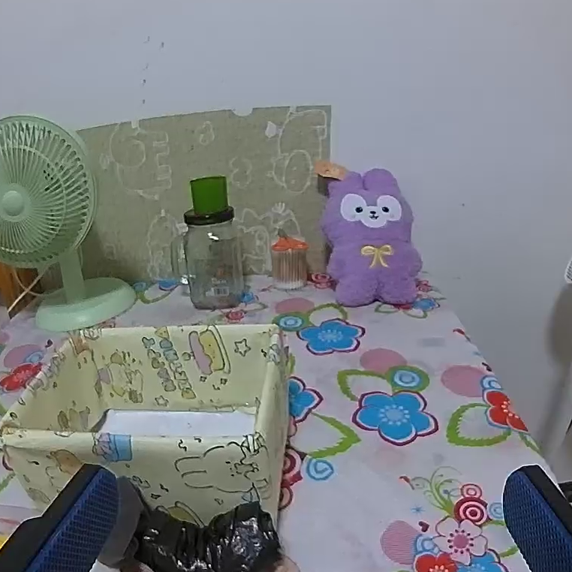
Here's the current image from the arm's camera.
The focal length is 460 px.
Input: How much jaw opening does the purple plush bunny at (374, 261) require?
Output: Roughly 0.119 m
Input: What depth would a depth sensor at the camera report for the green fan at (28, 194)?
Output: Roughly 0.489 m
Input: What is the distance between the camera and the purple plush bunny at (374, 261)?
Output: Roughly 0.638 m
